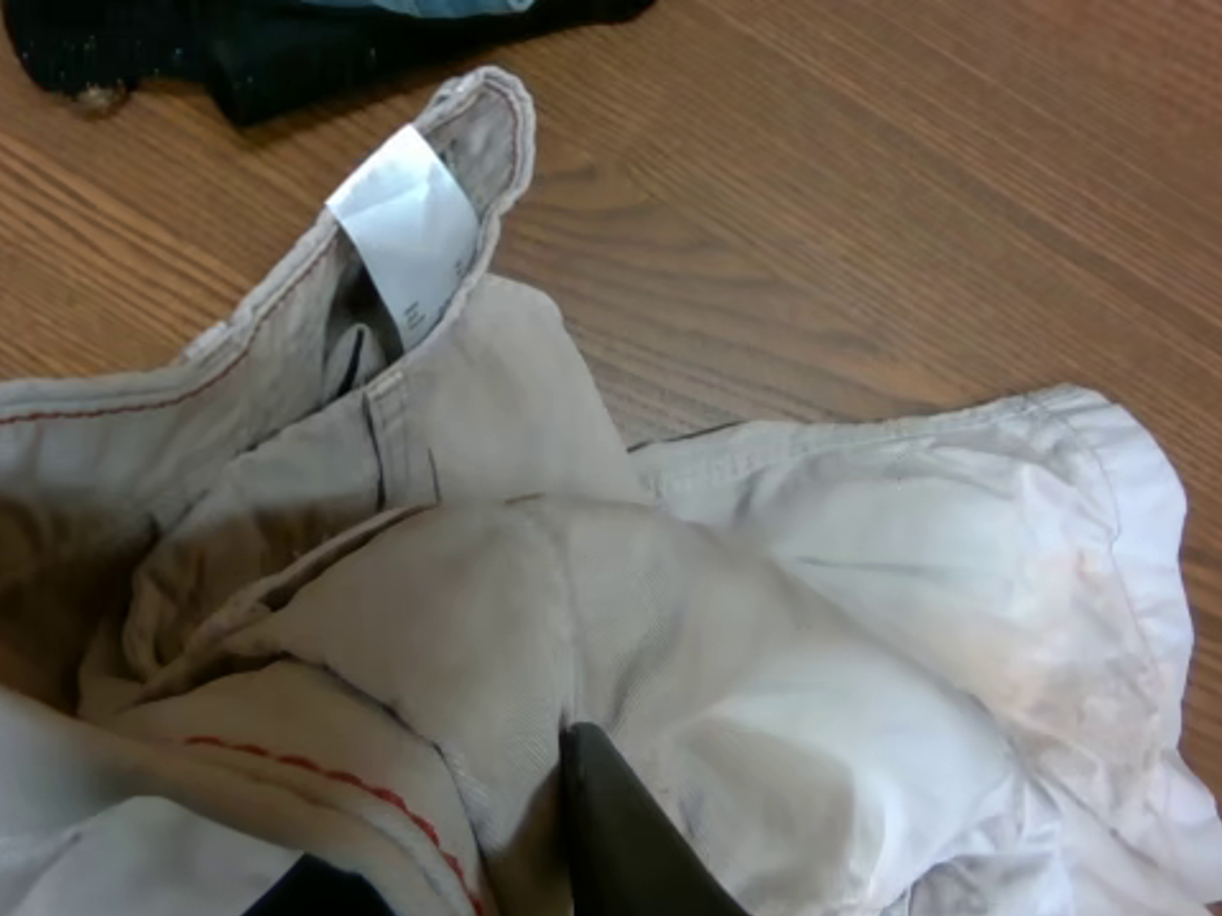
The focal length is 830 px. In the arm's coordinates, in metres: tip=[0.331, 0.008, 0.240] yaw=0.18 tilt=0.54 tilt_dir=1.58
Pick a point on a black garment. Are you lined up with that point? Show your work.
Black garment: at (276, 52)
Where the gripper would land: (441, 589)
Offset right in the image ≈ -0.067 m
Offset up in the image ≈ 0.201 m
Image right, in the arm's axes = (cos(yaw), sin(yaw)) = (cos(0.18), sin(0.18)) = (0.984, 0.179)
Image up, in the arm's axes = (-sin(yaw), cos(yaw)) = (-0.179, 0.984)
Move = offset right × image right + offset up × image up = -0.067 × (0.984, 0.179) + 0.201 × (-0.179, 0.984) = (-0.102, 0.186) m
Goal = tip + move = (0.331, 0.008) + (-0.102, 0.186) = (0.229, 0.194) m
Distance to move = √((-0.102)² + 0.186²) = 0.212 m
Lined up (within 0.02 m)? 0.212 ≥ 0.02, so no
